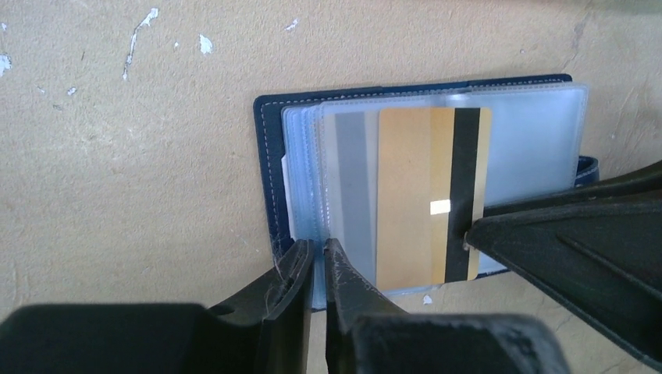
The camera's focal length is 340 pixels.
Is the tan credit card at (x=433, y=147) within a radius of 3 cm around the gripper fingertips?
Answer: Nope
